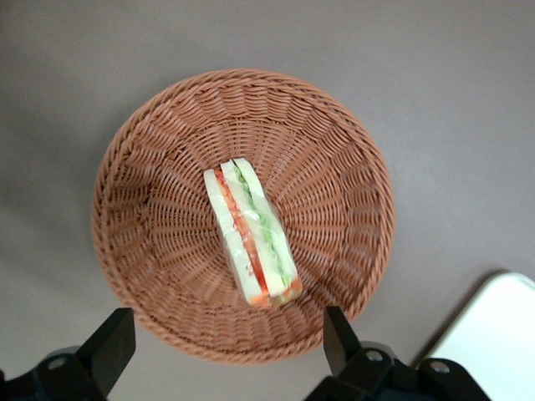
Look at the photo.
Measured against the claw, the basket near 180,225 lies left.
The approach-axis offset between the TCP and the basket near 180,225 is 191mm.
